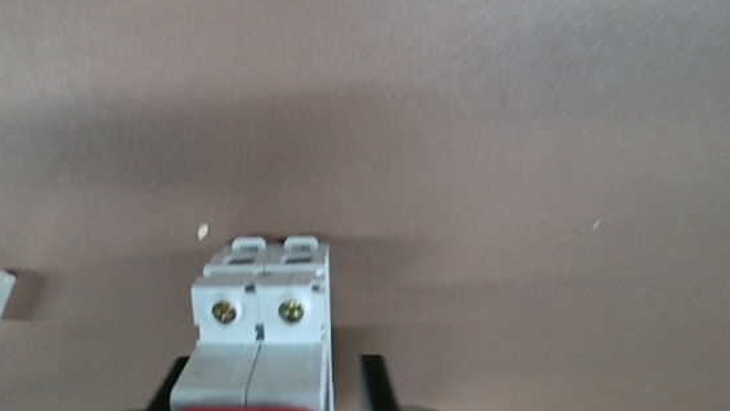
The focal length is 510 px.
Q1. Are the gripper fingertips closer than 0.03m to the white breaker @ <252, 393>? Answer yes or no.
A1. No.

